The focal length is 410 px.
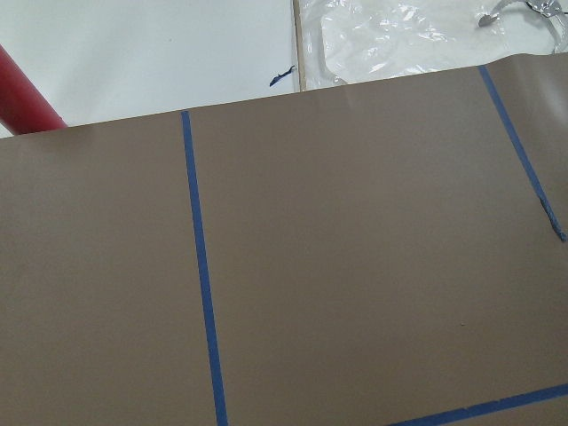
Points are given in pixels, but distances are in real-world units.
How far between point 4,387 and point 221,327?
0.22 metres

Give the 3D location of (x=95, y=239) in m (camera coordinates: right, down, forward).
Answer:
(-0.212, 0.027, 0.463)

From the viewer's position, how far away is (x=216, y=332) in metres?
0.43

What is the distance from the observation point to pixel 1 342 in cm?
42.1

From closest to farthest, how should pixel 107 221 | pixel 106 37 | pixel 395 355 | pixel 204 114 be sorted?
pixel 395 355 < pixel 107 221 < pixel 204 114 < pixel 106 37

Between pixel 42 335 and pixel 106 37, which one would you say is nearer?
pixel 42 335

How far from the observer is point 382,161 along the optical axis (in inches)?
19.81

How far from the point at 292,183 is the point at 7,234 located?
32.8 cm

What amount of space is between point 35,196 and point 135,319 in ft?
0.64

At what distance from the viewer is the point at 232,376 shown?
412 millimetres

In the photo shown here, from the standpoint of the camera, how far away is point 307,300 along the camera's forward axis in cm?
44.0

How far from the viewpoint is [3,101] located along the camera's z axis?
484 mm

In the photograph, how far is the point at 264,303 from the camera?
43.9 centimetres

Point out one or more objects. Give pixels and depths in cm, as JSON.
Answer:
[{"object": "red cylinder", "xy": [22, 98], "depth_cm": 50.1}, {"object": "plastic bag", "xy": [399, 36], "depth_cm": 70.8}]

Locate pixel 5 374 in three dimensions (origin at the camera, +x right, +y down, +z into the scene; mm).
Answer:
(-278, 159, 409)

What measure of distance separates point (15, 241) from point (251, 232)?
0.26 metres

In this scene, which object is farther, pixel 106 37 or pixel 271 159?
pixel 106 37

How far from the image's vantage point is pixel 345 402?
404 mm
